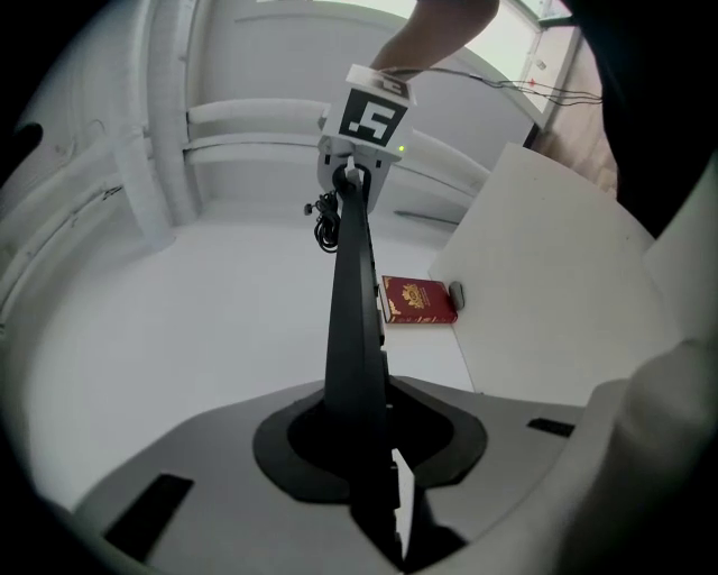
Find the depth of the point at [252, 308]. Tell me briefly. Roughly 46.6 centimetres.
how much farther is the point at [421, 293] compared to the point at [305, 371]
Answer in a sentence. Depth difference is 19.6 centimetres.
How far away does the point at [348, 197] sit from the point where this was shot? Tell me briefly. 18.8 centimetres or so.
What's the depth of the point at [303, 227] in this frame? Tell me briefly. Somewhere near 75.6 centimetres.
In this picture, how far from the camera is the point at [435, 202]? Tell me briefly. Roughly 102.3 centimetres from the viewpoint.
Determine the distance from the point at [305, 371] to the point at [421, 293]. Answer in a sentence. It comes to 45.6 centimetres.
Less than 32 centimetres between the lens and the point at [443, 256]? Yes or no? no
